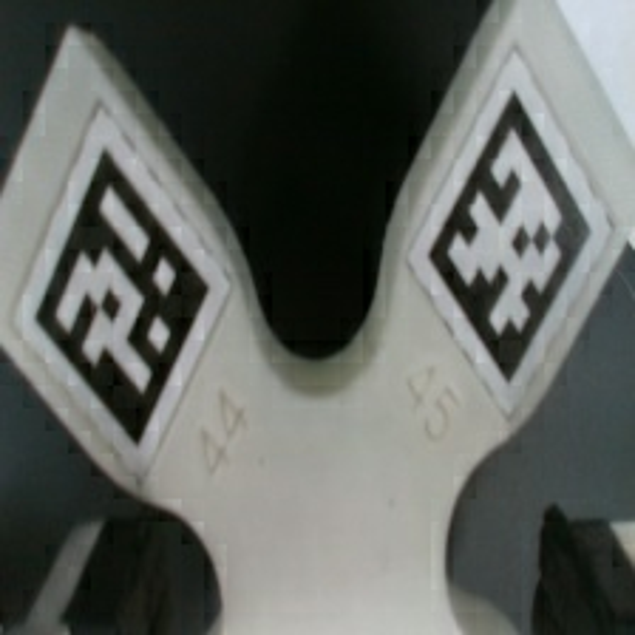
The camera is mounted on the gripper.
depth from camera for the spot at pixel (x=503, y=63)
About 68 millimetres from the camera.
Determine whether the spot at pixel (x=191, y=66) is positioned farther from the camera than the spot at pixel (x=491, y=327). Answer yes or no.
yes
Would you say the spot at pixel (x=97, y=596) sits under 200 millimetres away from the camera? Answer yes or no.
yes
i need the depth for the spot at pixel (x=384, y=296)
About 76 millimetres from the camera.
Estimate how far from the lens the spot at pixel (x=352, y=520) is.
Looks like 78 millimetres.
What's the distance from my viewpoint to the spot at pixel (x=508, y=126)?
It's 69 millimetres away.
